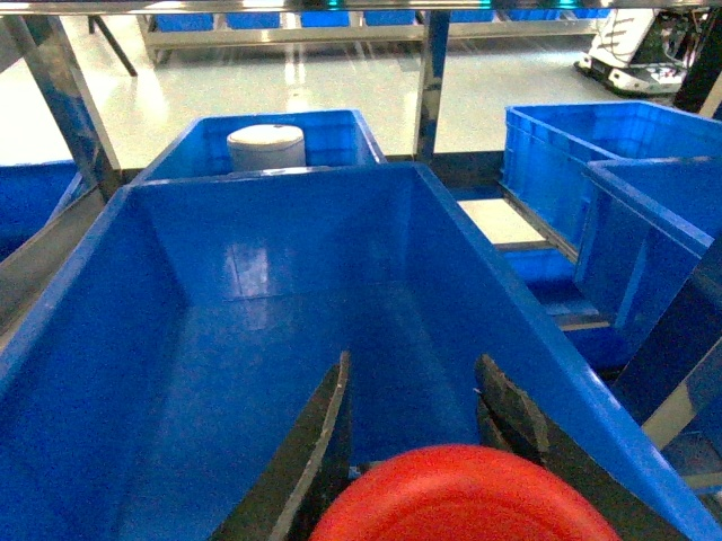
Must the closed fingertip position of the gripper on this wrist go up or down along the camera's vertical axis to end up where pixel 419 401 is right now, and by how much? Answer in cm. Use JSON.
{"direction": "down", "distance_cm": 10.3}

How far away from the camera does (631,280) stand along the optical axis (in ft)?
1.704

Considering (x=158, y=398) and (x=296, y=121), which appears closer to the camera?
(x=158, y=398)

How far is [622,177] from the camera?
576 mm

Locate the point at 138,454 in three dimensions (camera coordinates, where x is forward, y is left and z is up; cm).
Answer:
(42.2, 21.5, -16.1)

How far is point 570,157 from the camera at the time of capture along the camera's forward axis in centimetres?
72.9

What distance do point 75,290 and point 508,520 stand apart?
0.389 m

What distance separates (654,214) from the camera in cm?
45.3

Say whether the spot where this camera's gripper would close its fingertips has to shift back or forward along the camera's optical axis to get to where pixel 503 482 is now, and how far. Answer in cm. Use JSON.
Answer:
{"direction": "back", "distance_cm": 2.4}

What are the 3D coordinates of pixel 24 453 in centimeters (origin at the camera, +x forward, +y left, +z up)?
(27.5, 20.8, -10.4)

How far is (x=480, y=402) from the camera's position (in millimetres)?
97

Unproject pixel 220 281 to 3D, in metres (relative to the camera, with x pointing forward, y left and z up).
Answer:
(0.597, 0.195, 0.000)

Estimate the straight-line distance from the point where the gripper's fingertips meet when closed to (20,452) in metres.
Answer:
0.289

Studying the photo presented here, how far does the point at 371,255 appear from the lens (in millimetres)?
613

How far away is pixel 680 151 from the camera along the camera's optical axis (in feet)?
2.911

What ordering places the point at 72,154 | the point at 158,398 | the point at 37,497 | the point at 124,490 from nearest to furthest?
the point at 37,497, the point at 124,490, the point at 158,398, the point at 72,154

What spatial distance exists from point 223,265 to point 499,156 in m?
0.682

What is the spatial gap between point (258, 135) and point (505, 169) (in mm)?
525

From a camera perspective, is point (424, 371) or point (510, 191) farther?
point (510, 191)

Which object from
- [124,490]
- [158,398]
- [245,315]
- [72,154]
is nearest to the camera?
[124,490]

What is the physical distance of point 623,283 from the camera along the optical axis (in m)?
0.540

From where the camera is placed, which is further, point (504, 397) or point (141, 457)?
point (141, 457)

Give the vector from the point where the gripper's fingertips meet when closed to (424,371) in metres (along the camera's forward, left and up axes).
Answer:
(0.406, -0.051, -0.077)

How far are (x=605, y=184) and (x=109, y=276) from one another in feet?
1.776

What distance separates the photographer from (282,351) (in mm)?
540

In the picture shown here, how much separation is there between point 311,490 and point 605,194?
1.925 feet

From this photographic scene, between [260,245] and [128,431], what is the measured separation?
261mm
